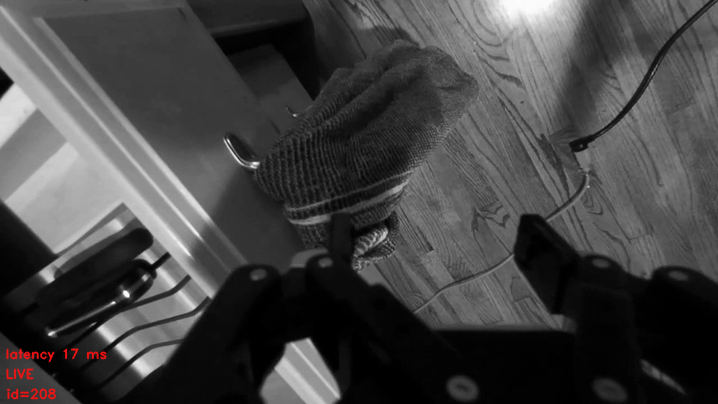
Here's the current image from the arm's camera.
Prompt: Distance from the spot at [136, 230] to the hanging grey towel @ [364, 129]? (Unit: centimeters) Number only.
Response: 17.2

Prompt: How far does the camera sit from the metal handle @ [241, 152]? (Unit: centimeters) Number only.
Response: 24.7

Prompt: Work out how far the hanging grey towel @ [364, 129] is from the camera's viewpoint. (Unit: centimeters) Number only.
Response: 30.4

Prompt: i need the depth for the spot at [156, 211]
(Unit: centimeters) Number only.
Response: 18.9

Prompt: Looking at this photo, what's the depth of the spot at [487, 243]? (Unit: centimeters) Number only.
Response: 115.7

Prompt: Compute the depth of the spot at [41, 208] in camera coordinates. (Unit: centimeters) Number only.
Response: 36.1

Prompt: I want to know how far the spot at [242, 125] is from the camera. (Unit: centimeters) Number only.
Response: 26.6

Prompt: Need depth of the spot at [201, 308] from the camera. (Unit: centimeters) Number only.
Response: 31.5

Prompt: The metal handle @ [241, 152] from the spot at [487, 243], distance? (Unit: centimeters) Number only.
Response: 101.4

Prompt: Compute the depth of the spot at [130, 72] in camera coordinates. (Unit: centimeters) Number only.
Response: 20.7

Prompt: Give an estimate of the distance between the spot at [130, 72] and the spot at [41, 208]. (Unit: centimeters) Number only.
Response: 23.7

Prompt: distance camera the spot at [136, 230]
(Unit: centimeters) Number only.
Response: 27.5

